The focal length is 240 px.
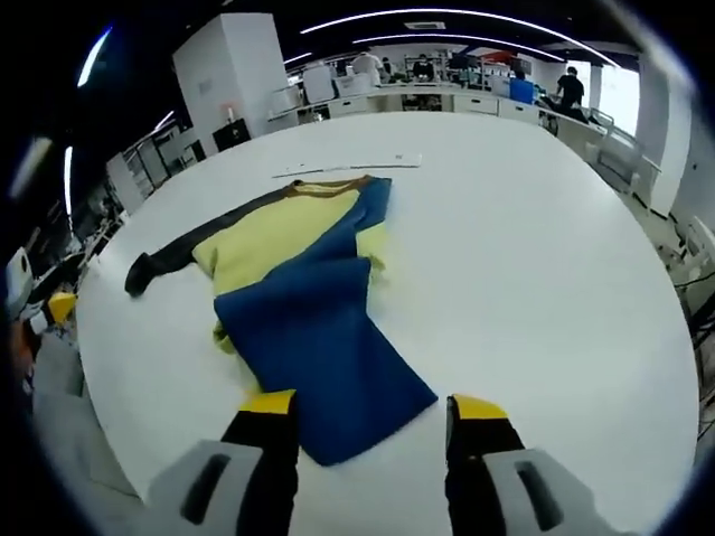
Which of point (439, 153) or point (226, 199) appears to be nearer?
point (439, 153)

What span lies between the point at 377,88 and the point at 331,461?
2906 millimetres

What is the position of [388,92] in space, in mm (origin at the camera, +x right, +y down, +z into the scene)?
(264, -1649, 1743)

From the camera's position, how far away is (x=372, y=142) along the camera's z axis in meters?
0.478

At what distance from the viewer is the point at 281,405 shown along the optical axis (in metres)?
0.085

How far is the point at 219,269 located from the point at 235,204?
243mm

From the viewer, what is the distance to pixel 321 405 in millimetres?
119

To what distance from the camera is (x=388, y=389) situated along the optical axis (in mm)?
128

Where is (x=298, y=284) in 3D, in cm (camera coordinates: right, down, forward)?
(-3.7, 1.0, 14.5)

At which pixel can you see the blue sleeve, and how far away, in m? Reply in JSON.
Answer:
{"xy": [318, 346], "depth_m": 0.139}

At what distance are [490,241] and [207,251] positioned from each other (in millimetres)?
338

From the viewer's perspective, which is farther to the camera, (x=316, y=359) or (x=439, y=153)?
(x=439, y=153)

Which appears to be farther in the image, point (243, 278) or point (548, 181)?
point (548, 181)

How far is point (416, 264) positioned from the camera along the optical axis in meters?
0.206

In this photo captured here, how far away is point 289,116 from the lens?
2541 mm

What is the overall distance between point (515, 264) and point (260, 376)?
222 mm

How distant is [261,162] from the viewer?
1.848 ft

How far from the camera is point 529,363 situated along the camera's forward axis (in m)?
0.121
